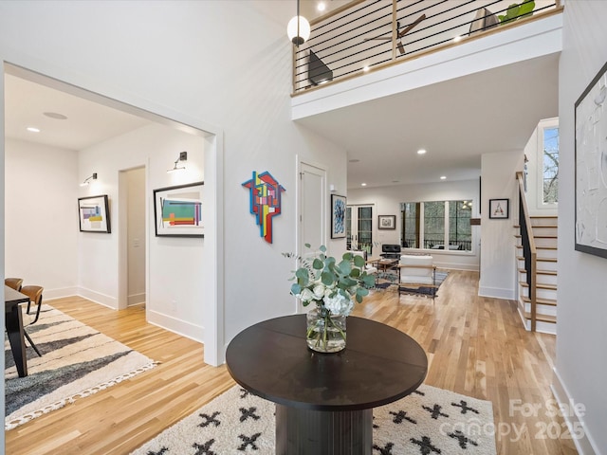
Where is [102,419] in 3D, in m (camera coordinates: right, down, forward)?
(-1.41, 1.35, 1.96)

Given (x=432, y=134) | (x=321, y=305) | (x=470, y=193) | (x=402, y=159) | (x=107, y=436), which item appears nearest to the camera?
(x=321, y=305)

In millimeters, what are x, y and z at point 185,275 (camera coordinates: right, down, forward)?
(-1469, 596, 3461)

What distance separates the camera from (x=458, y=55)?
259 cm

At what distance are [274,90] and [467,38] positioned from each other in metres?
2.03

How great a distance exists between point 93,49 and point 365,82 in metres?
2.45

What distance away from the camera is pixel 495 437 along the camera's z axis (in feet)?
5.76

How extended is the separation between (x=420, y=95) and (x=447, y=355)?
2740 mm

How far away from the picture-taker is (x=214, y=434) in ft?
5.81

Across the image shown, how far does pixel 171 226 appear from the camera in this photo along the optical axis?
11.6ft

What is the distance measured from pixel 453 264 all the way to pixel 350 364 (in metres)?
9.00

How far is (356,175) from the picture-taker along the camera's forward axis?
8172 mm

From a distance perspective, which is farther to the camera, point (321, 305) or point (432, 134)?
point (432, 134)

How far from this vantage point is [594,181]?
57.5 inches

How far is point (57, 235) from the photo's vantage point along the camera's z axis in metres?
5.22

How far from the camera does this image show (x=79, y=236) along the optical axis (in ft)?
17.7

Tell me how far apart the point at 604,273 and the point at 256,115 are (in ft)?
10.1

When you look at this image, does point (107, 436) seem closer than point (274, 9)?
Yes

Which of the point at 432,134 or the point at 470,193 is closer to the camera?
the point at 432,134

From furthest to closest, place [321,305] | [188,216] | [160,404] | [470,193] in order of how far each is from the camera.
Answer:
[470,193]
[188,216]
[160,404]
[321,305]

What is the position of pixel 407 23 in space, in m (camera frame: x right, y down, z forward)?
(1.96, -3.86, 5.26)

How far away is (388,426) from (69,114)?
4.94m

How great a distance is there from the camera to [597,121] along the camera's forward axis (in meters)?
1.43
